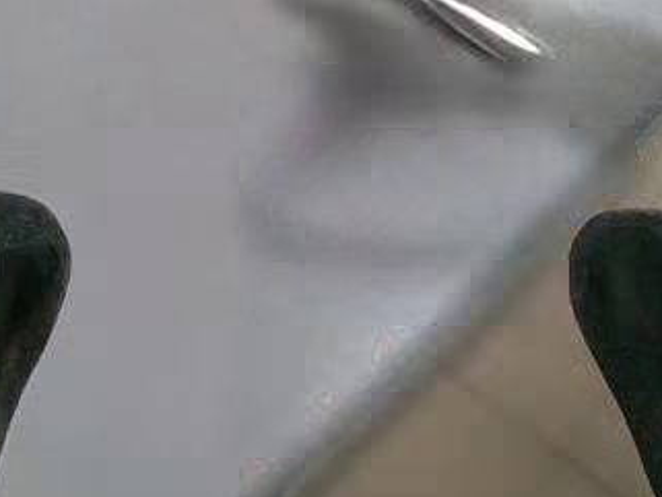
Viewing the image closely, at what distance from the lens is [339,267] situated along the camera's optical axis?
0.703 feet

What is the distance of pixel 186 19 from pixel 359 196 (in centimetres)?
10.2

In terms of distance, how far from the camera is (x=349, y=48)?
27.1 centimetres

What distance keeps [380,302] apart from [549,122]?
0.081 m

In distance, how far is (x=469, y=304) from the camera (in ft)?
0.683

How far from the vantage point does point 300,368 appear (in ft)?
0.639

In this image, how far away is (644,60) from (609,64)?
0.011 metres

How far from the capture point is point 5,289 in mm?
83

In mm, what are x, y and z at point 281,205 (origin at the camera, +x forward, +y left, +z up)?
(227, 14, 12)

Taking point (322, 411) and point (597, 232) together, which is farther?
point (322, 411)

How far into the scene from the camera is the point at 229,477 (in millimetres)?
177

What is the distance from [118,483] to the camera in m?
0.174

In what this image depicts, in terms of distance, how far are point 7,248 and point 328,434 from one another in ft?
0.374

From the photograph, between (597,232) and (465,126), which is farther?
(465,126)

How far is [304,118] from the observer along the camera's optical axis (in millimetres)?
249

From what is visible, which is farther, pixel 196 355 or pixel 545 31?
pixel 545 31

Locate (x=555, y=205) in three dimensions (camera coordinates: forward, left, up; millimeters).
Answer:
(229, -59, 12)

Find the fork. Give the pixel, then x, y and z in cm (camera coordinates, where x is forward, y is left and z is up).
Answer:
[465, 21], at (27.9, -4.4, 7.6)
